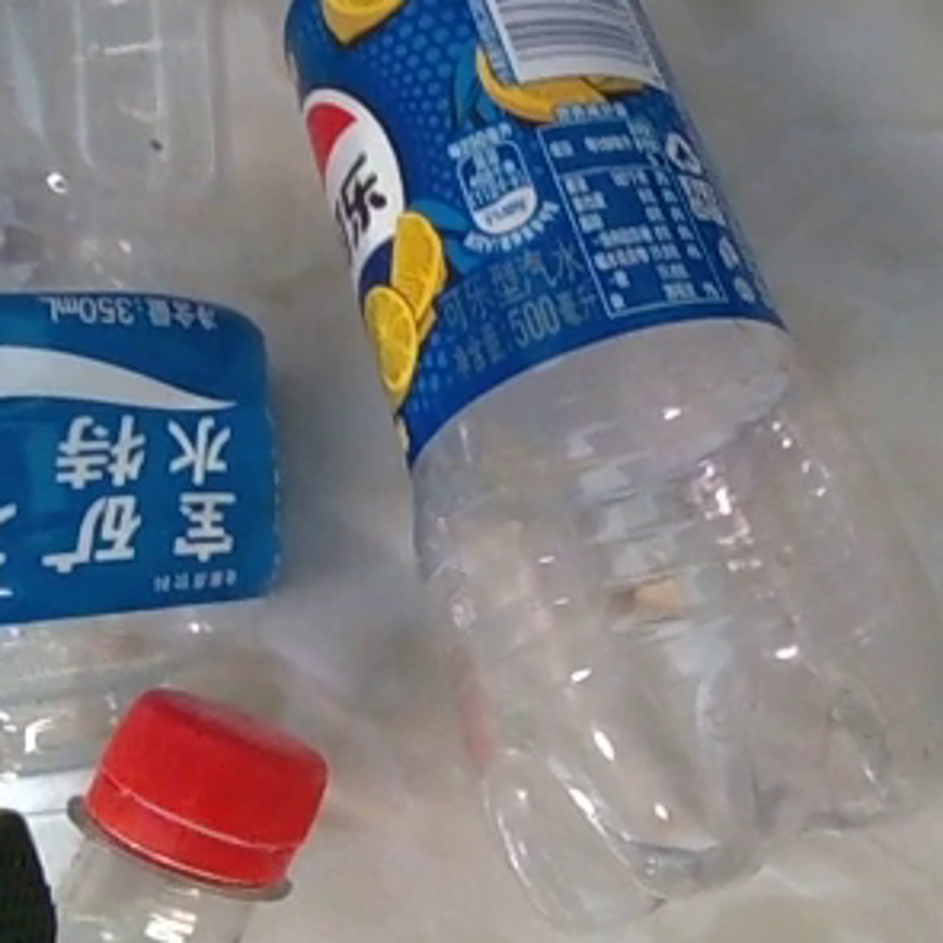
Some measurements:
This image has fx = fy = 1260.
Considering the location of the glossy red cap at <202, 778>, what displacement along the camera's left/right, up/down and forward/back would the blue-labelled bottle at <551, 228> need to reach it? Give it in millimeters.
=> left: 46, down: 71, forward: 6
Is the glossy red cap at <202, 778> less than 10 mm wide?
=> no
